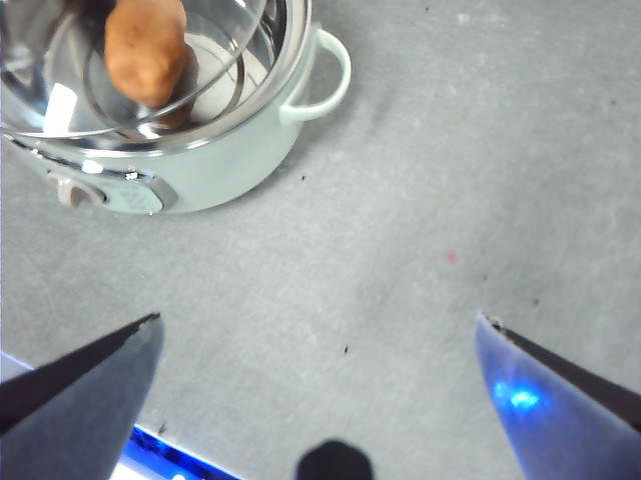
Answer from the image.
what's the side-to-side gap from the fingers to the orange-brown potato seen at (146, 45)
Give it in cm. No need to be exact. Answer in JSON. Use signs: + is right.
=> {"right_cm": -13}
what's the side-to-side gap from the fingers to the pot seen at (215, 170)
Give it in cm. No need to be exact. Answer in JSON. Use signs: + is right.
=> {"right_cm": -8}
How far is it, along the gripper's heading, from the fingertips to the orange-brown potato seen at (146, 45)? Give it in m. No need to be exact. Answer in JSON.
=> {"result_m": 0.24}
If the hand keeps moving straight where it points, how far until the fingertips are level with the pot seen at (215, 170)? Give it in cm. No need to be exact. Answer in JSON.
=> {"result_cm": 21}
